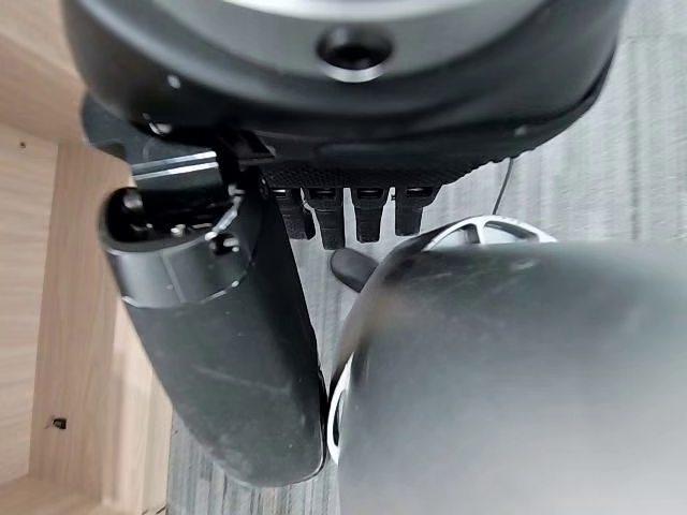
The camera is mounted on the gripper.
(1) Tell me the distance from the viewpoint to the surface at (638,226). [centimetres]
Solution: about 42.5 cm
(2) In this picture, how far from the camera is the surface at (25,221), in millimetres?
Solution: about 570 mm
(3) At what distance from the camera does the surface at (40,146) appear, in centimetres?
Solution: about 59.3 cm
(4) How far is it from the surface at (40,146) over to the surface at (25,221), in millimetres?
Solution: about 144 mm
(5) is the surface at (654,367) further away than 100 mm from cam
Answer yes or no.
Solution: no
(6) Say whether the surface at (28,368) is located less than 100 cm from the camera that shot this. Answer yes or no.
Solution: yes
